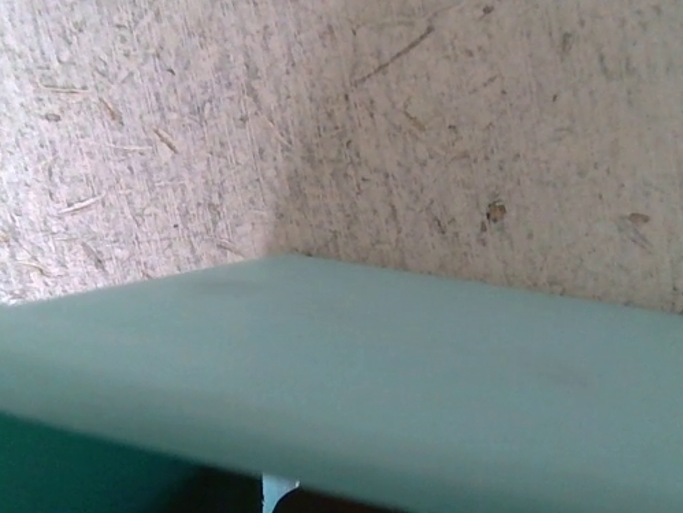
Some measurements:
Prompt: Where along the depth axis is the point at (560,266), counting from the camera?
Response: 8.9 cm

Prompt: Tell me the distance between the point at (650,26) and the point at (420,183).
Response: 4.1 cm

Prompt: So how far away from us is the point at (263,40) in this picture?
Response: 9.1 cm

